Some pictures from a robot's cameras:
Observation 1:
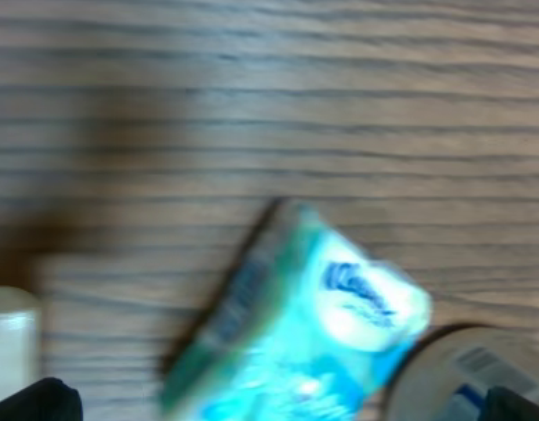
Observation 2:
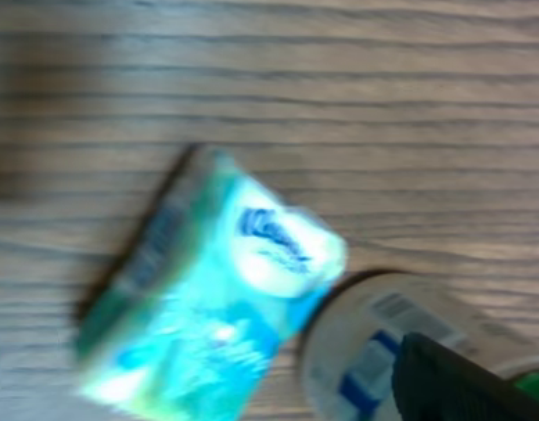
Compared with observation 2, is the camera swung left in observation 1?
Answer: yes
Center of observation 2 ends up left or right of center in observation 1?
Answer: right
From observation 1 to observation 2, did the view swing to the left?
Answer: no
